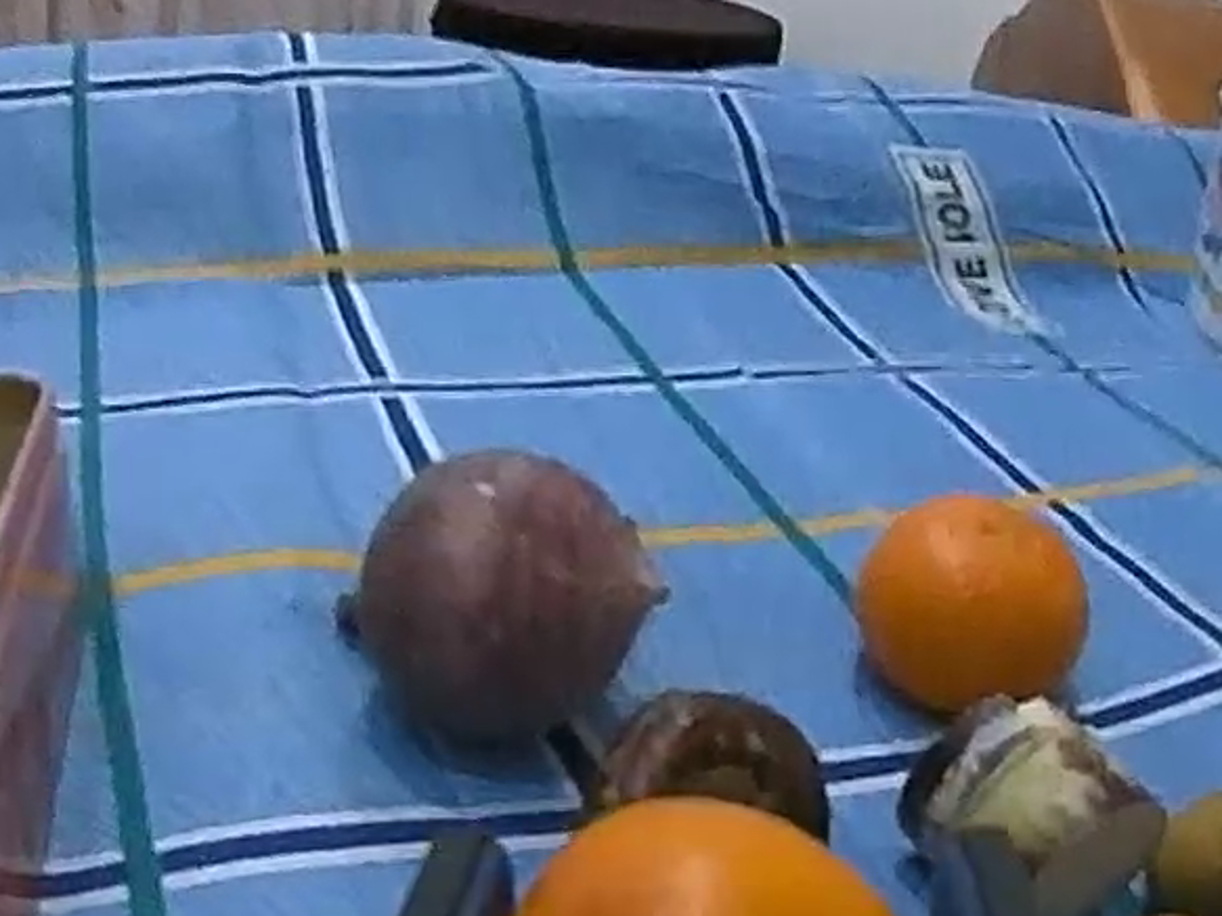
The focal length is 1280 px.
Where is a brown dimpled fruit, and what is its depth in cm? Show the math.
Location: (717, 759)
Endpoints: (606, 744), (822, 772)
Apparent size = sqrt((822 - 606)^2 + (772 - 744)^2) = 218 px
True size: about 3.4 cm
Depth = focal length * true size / apparent size = 1280 * 3.4 / 218 = 20.0 cm
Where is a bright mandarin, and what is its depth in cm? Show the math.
Location: (973, 602)
Endpoints: (856, 628), (1085, 577)
Apparent size = sqrt((1085 - 856)^2 + (628 - 577)^2) = 235 px
True size: about 4.7 cm
Depth = focal length * true size / apparent size = 1280 * 4.7 / 235 = 25.6 cm
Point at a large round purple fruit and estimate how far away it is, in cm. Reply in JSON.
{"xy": [502, 598], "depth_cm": 20.1}
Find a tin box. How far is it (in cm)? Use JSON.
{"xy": [15, 577], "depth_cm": 17.8}
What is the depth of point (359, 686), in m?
0.23
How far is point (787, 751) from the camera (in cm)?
19.4
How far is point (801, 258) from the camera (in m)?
0.45
